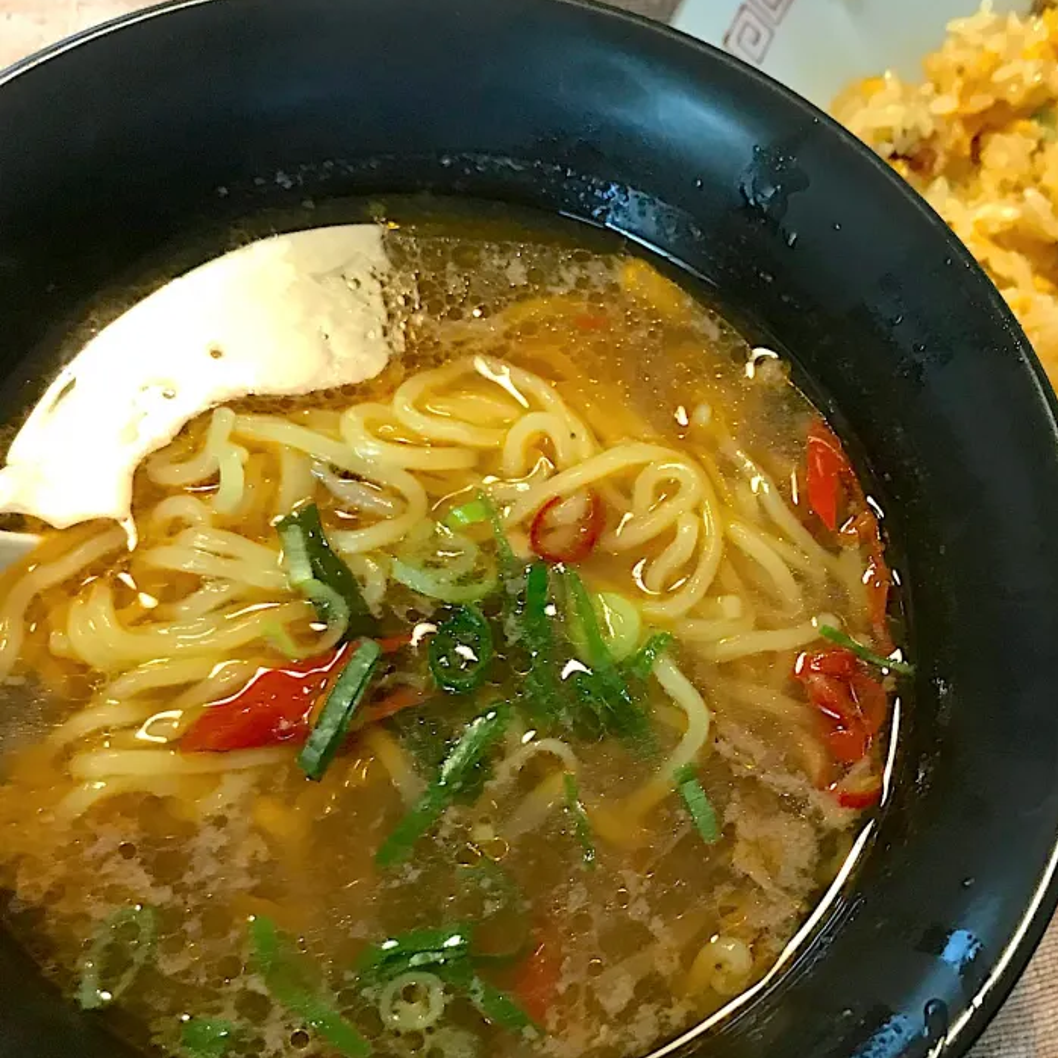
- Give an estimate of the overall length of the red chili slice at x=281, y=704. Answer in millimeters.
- 39 millimeters.
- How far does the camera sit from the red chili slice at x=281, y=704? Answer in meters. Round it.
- It's roughly 0.32 meters from the lens.
